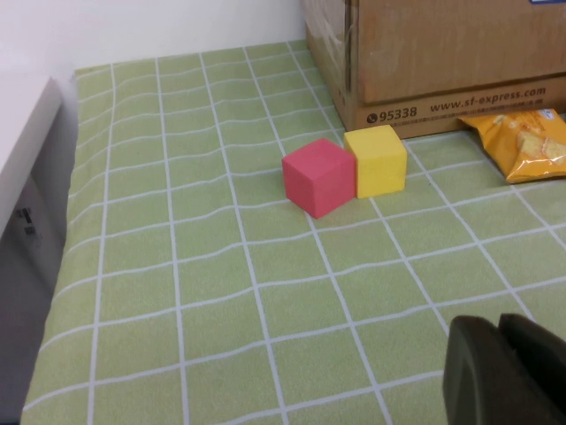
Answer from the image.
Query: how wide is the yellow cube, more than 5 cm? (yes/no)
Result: No
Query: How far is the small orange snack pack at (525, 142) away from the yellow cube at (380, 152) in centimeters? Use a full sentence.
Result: A string stretched from the small orange snack pack at (525, 142) to the yellow cube at (380, 152) would measure 10.3 cm.
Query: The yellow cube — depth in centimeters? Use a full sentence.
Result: The yellow cube lies at roughly 36.5 cm from the camera.
